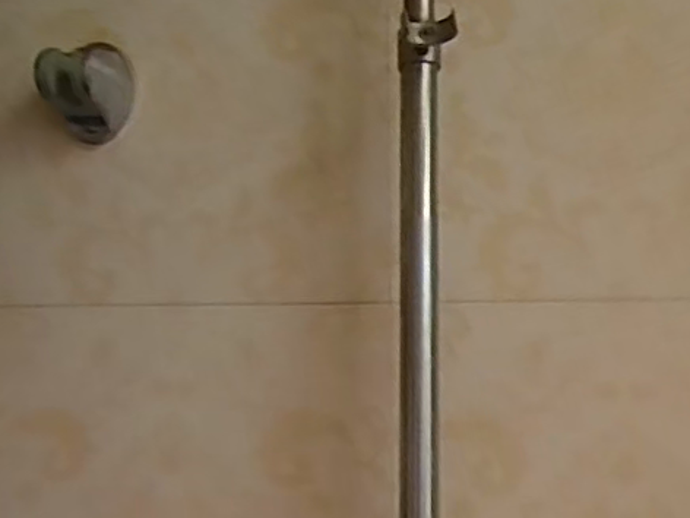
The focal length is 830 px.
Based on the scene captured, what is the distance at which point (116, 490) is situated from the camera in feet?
1.951

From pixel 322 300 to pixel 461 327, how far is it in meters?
0.099

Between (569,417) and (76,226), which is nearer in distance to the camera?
(569,417)

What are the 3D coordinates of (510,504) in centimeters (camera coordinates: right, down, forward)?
(10.8, 16.0, 54.7)

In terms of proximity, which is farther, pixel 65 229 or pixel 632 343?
pixel 65 229

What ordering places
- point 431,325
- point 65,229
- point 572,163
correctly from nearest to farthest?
1. point 431,325
2. point 572,163
3. point 65,229

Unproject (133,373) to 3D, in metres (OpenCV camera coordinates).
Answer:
(-0.153, 0.083, 0.597)

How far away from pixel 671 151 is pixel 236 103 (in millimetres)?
309

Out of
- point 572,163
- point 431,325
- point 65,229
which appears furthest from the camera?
point 65,229

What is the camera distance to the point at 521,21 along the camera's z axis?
591mm

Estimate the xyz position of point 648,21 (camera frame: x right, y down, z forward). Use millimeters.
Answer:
(208, -163, 578)

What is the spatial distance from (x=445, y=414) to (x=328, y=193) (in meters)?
0.176

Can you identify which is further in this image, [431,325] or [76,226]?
[76,226]

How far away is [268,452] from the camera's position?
58.7 centimetres

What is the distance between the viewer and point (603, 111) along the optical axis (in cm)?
57.3

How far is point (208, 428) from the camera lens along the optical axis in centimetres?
59.3

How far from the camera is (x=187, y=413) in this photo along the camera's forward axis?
59.3 cm

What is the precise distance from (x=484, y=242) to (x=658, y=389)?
0.480ft

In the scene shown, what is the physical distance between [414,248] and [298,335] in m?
0.119

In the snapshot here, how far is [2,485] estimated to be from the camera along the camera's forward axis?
623 millimetres

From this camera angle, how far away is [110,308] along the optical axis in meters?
0.608

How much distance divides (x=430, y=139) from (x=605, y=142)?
5.08 inches

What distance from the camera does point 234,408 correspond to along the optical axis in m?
0.592
